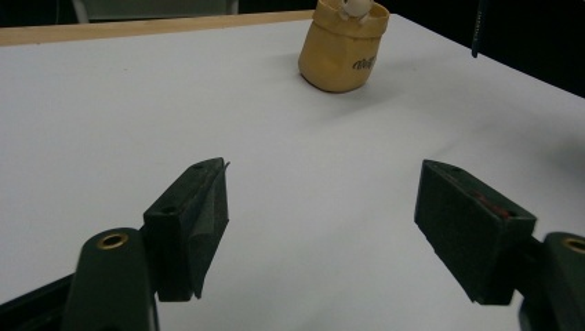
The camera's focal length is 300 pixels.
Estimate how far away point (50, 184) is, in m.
0.180
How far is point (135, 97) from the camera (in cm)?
25.8
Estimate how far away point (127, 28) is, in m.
0.399
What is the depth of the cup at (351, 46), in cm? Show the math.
Actual size ≈ 7.2 cm
Endpoints: (308, 32), (375, 54)
Size in pixels = √((375 − 308)² + (54 − 32)²) = 71 px
Depth = focal length × actual size / size in pixels = 300 × 7.2 / 71 = 30.4 cm
